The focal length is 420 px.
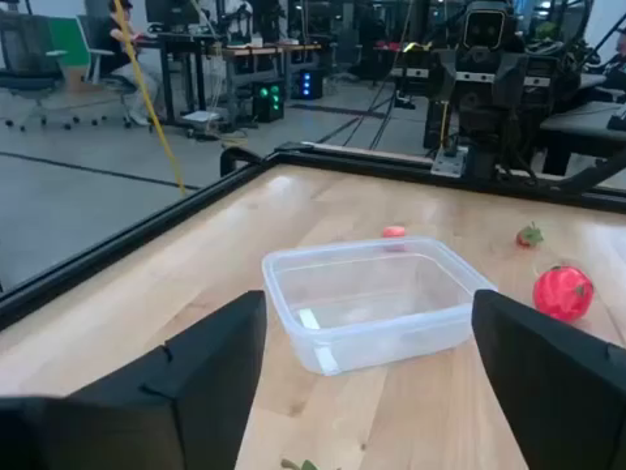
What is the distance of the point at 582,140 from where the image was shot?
3.036 feet

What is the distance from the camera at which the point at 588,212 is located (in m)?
0.617

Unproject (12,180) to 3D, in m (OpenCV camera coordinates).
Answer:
(-2.026, -0.365, 2.933)

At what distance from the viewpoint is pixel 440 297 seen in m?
0.380

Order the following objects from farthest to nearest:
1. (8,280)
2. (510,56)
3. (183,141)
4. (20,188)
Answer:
(183,141) > (20,188) > (8,280) > (510,56)

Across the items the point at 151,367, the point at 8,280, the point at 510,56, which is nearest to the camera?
the point at 151,367

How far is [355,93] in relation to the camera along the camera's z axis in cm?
432.6

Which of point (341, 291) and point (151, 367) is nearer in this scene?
point (151, 367)

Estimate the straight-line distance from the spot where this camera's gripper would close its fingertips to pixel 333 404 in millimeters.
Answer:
205

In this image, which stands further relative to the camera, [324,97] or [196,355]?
[324,97]

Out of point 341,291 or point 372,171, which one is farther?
point 372,171

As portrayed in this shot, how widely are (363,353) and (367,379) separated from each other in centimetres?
2.0

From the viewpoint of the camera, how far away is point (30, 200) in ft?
8.672

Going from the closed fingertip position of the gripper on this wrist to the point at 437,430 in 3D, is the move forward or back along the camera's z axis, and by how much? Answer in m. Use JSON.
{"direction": "forward", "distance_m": 0.161}

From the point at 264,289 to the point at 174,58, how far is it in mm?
4164

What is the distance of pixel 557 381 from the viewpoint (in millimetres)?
70

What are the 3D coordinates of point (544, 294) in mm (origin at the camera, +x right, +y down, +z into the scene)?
(206, 53, 363)

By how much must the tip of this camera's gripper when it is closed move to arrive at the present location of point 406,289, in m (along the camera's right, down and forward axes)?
(0.077, 0.033, 0.304)

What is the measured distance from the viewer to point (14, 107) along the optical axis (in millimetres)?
4626

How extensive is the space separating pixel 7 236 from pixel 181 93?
2.449 meters

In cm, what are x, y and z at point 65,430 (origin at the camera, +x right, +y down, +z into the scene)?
(-2.3, 1.8, 3.9)

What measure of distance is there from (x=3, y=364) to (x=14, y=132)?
4.626 m

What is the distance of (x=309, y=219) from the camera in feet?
1.862

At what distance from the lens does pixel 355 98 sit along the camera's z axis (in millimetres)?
4299

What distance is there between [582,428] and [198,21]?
14.405 feet

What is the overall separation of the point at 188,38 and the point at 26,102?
6.928 ft

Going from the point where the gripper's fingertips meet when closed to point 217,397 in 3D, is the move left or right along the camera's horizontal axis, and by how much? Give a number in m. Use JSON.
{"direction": "left", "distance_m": 0.032}
